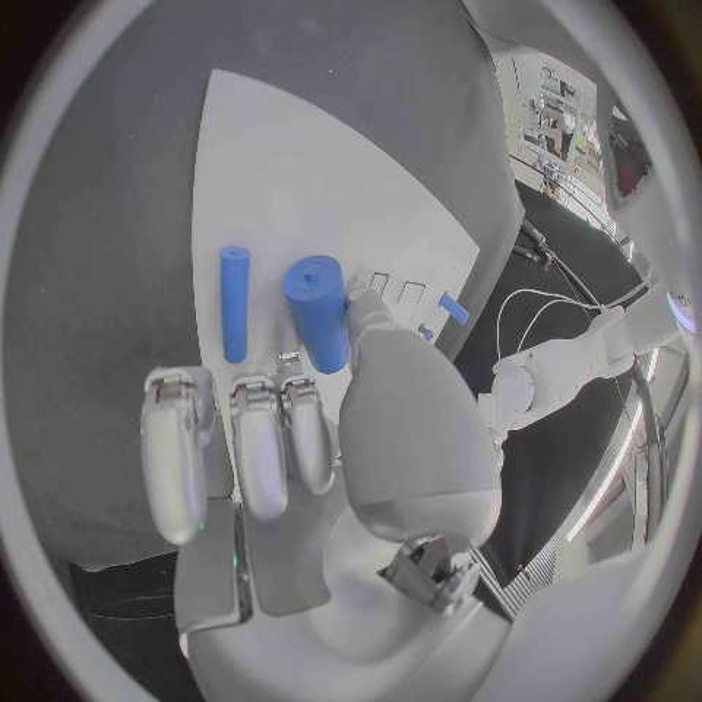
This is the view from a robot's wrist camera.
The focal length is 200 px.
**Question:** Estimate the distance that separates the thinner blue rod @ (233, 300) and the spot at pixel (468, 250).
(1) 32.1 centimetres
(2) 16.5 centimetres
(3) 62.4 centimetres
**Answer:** 1

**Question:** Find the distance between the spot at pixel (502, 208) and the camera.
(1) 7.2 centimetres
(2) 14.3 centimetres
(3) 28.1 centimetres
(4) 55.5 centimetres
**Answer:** 3

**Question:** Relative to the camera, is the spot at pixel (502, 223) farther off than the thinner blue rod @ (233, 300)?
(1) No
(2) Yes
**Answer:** 2

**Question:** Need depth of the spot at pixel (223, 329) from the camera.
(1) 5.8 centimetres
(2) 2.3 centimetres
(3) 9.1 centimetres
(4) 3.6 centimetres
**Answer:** 3

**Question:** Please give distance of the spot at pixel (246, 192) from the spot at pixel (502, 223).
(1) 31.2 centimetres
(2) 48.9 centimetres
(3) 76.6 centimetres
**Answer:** 2

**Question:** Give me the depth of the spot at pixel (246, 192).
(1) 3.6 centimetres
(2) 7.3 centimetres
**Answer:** 2

